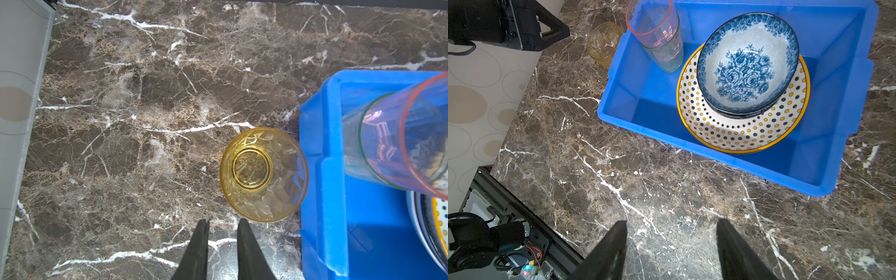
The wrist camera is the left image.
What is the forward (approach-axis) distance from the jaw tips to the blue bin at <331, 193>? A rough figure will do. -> Around 4 centimetres.
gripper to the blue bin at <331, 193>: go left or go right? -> Right.
